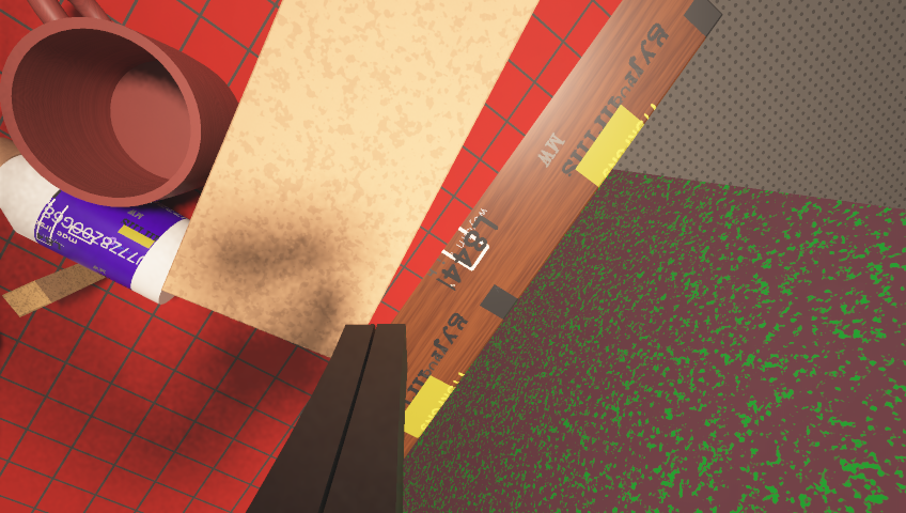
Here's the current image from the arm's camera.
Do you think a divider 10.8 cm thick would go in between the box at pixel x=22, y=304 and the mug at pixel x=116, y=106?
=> No
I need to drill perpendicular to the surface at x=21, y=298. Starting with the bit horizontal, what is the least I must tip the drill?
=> Approximately 90°
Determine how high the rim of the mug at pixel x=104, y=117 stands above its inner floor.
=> Approximately 6.2 cm
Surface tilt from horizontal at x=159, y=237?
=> Approximately 43°
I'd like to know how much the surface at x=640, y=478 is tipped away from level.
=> Approximately 90°
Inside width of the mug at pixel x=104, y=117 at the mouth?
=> Approximately 7.1 cm
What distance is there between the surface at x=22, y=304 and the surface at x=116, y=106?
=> Approximately 11.5 cm
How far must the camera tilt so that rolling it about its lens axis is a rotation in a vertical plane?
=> Approximately 73°
